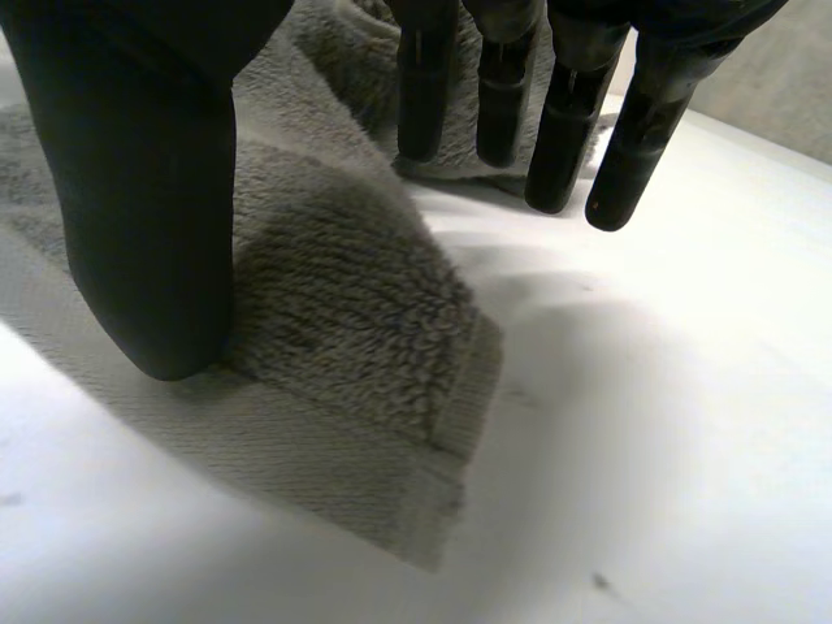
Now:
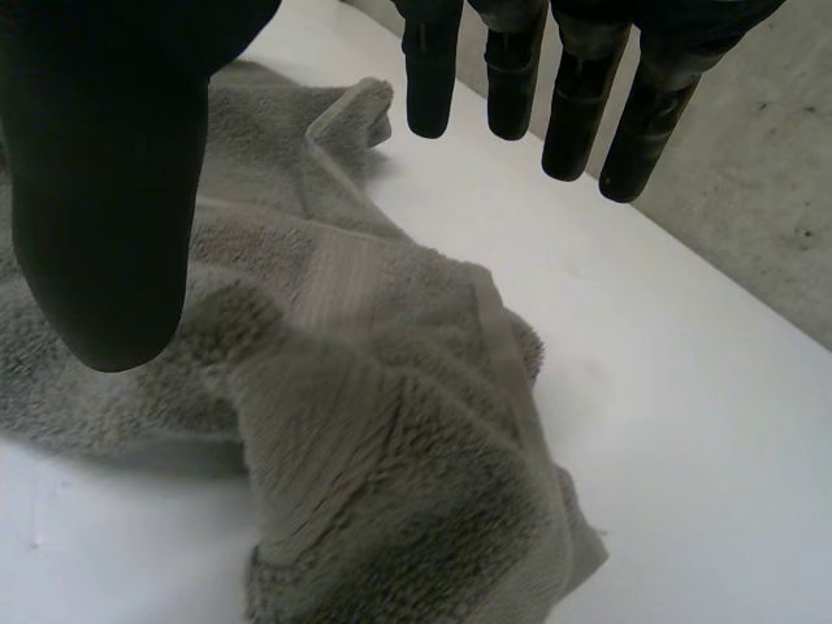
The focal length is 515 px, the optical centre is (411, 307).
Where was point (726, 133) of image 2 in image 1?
out of view
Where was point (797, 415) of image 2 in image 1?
out of view
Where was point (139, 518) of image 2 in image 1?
out of view
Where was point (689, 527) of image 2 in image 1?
out of view
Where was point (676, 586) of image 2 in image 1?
out of view
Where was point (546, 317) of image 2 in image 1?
out of view
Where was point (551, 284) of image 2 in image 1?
out of view
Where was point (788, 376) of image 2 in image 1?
out of view
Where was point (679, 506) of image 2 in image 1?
out of view
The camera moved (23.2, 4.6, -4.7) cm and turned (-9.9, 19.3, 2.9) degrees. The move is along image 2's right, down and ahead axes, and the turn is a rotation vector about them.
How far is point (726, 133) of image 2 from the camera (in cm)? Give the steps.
Match in image 1: out of view, so can't triangulate
Estimated depth ≈ 53.8 cm
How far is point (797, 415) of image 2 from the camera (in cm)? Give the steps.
Match in image 1: out of view, so can't triangulate
Estimated depth ≈ 38.1 cm
